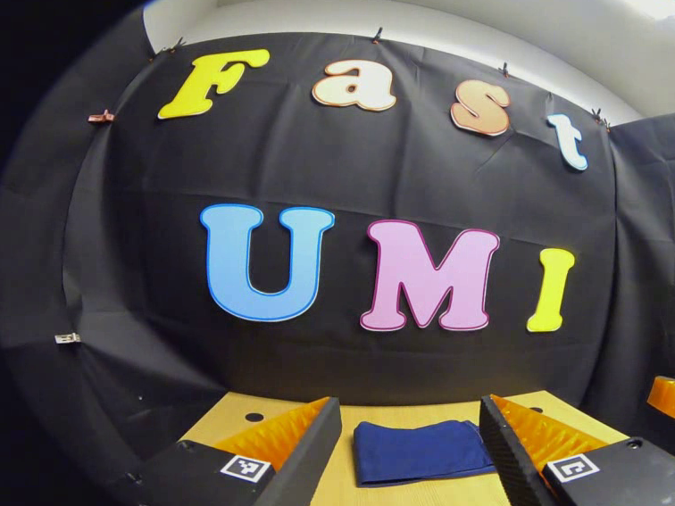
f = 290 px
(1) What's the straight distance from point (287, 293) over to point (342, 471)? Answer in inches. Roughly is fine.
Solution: The distance is about 19in.
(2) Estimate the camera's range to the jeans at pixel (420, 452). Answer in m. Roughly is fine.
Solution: The jeans at pixel (420, 452) sits about 0.49m away.
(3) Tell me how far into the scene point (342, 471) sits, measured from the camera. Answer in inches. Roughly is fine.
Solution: Approximately 18in.
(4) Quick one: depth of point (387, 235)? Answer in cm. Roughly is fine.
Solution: About 71cm from the camera.
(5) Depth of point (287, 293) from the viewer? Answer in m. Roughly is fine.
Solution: Depth: 0.70m.
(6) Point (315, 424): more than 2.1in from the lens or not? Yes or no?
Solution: yes
